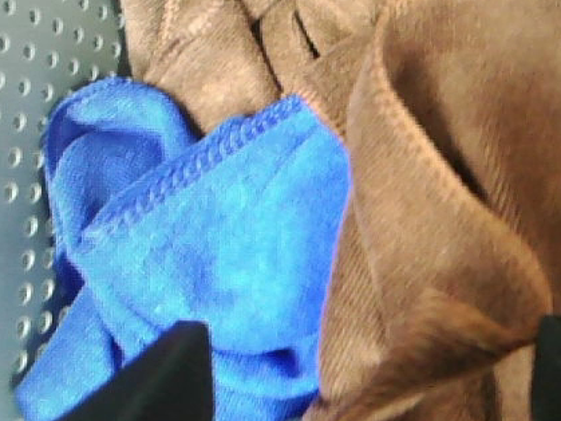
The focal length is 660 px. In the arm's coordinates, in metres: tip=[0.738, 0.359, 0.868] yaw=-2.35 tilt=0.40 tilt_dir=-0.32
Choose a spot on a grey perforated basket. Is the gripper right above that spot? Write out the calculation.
Grey perforated basket: at (31, 7)
Where the gripper would land: (374, 357)
Gap right in the picture ≈ -0.107 m
Gap up in the picture ≈ 0.083 m
Picture right, in the arm's axes = (cos(yaw), sin(yaw)) = (cos(-2.35), sin(-2.35)) = (-0.703, -0.711)
Picture up, in the arm's axes = (-sin(yaw), cos(yaw)) = (0.711, -0.703)
Move = gap right × picture right + gap up × picture up = -0.107 × (-0.703, -0.711) + 0.083 × (0.711, -0.703) = (0.134, 0.018) m
New position = tip + move = (0.738, 0.359) + (0.134, 0.018) = (0.872, 0.377) m
Distance to move = √(0.134² + 0.018²) = 0.135 m
Lined up (within 0.02 m)? 0.135 ≥ 0.02, so no
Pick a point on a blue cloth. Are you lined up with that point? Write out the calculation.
Blue cloth: at (213, 231)
Where the gripper would land: (374, 357)
Gap right in the picture ≈ -0.058 m
Gap up in the picture ≈ 0.019 m
Picture right, in the arm's axes = (cos(yaw), sin(yaw)) = (cos(-2.35), sin(-2.35)) = (-0.703, -0.711)
Picture up, in the arm's axes = (-sin(yaw), cos(yaw)) = (0.711, -0.703)
Move = gap right × picture right + gap up × picture up = -0.058 × (-0.703, -0.711) + 0.019 × (0.711, -0.703) = (0.054, 0.028) m
New position = tip + move = (0.738, 0.359) + (0.054, 0.028) = (0.792, 0.387) m
Distance to move = √(0.054² + 0.028²) = 0.061 m
Lined up (within 0.02 m)? 0.061 ≥ 0.02, so no
